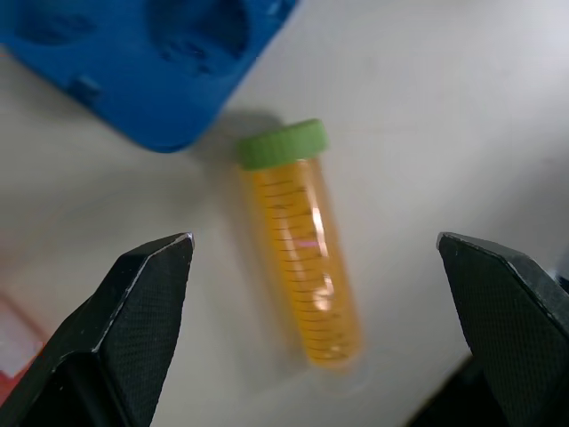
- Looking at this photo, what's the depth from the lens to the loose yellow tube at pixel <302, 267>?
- Measured from the camera, the loose yellow tube at pixel <302, 267> is 149mm away.
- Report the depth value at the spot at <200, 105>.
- Relative to the camera, the spot at <200, 105> sits at a depth of 120mm.
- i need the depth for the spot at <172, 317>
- Looking through the camera, the spot at <172, 317> is about 84mm away.
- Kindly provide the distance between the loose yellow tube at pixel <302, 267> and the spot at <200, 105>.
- From the loose yellow tube at pixel <302, 267> to the spot at <200, 105> it is 76mm.
